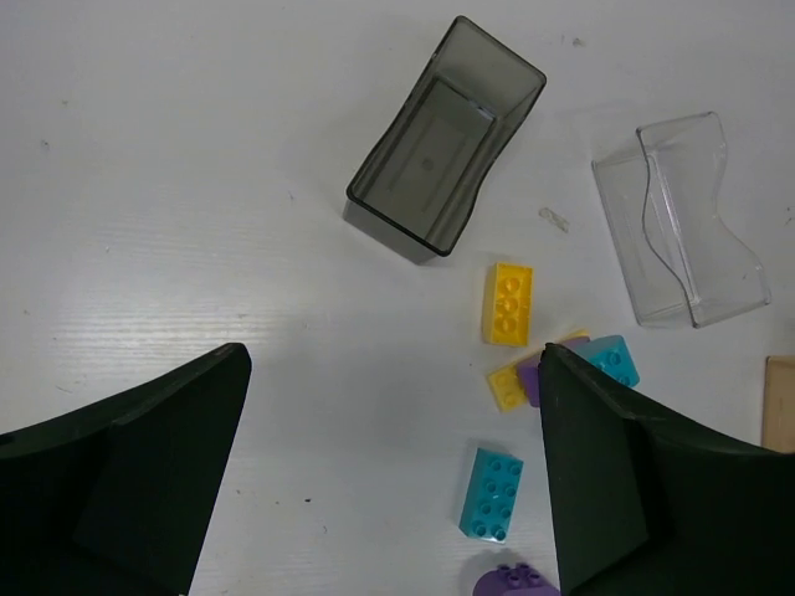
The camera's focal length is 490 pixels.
A crop window starts centred on the image; to bring it closer to the purple brick at (528, 366), should it slide right or left? Return JSON. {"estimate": "right"}
Scanning the photo from top to bottom, do you reach the yellow brick at (509, 282) after the smaller teal brick at (495, 477)? Return JSON. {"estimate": "no"}
